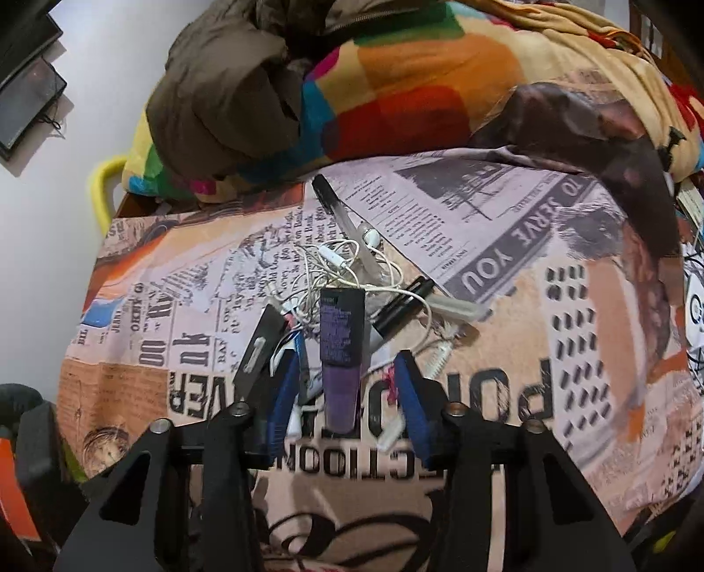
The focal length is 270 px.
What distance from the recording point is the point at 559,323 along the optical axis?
139 millimetres

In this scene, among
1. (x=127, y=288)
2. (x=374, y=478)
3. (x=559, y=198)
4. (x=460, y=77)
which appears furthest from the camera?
(x=127, y=288)

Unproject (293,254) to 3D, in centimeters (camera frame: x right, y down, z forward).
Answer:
(-4.2, -3.0, 22.5)

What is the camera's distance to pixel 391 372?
16.6 cm

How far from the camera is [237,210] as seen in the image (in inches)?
10.94

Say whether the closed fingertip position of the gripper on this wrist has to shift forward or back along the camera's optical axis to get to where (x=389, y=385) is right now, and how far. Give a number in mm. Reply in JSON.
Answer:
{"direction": "forward", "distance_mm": 34}

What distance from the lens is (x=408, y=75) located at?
221 millimetres

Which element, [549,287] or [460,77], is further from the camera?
[460,77]

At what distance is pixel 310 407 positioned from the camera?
0.174m

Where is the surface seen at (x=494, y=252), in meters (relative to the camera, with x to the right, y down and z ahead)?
(0.108, -0.028, 0.172)

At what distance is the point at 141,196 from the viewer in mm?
500

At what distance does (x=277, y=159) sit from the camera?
0.311 metres

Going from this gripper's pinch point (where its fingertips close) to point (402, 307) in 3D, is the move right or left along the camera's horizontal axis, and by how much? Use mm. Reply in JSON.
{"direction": "right", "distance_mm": 37}

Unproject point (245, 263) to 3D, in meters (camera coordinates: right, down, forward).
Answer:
(-0.090, -0.025, 0.240)

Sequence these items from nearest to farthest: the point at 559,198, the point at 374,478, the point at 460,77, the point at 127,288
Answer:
the point at 374,478 < the point at 559,198 < the point at 460,77 < the point at 127,288

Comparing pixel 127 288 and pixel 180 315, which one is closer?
pixel 180 315

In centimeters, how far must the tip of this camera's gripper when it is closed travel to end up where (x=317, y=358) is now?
6.0

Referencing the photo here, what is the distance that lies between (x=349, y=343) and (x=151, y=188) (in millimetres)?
576

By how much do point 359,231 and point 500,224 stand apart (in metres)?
0.112

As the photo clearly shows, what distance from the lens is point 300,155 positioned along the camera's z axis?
0.305 metres

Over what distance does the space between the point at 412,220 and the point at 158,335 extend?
28.8cm

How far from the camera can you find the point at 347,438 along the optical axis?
16.0 centimetres

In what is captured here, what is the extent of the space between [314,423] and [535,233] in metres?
0.213

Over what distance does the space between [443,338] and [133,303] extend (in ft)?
1.188

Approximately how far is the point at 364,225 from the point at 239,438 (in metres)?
0.180

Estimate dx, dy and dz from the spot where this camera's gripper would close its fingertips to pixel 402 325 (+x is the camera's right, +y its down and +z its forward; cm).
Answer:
(3.8, -1.4, 4.5)

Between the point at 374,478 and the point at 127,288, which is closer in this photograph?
the point at 374,478
